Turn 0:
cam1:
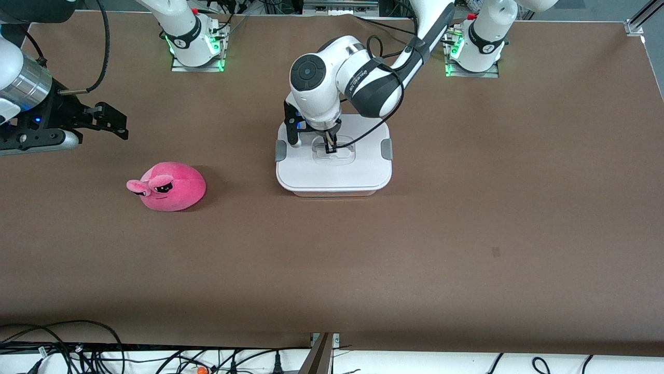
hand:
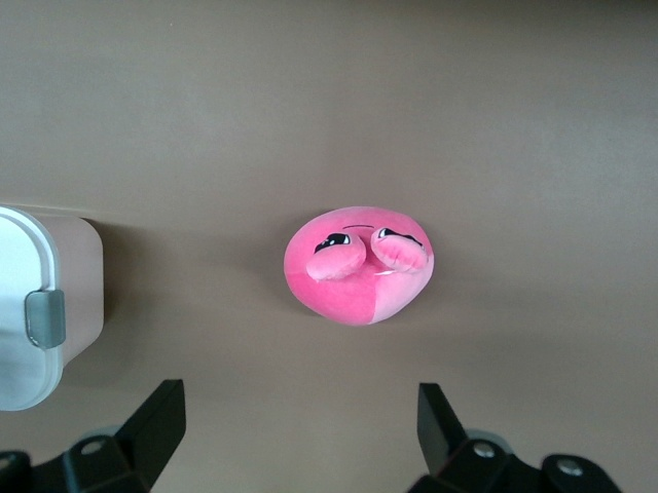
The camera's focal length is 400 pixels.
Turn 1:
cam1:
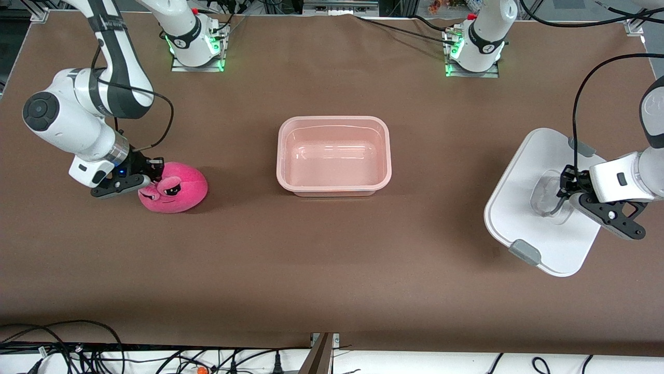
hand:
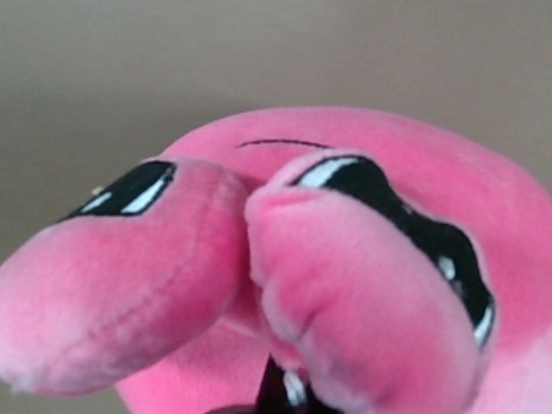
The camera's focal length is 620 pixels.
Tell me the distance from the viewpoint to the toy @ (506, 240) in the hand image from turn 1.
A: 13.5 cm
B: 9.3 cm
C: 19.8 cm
C
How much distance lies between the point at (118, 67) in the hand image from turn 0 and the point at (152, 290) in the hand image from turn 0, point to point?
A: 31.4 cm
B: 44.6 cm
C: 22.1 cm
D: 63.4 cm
A
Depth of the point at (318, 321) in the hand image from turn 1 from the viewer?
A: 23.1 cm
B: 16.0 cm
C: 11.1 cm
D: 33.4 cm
C
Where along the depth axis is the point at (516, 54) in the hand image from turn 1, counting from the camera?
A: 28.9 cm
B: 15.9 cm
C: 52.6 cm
A
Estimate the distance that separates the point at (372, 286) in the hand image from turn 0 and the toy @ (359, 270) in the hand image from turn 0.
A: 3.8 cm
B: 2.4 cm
B
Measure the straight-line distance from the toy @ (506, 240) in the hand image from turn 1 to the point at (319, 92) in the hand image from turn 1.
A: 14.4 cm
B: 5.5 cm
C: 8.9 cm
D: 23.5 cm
A
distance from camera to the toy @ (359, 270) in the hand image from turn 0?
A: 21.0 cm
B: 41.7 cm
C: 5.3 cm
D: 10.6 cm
B
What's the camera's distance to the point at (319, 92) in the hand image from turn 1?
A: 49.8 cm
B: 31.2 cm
B
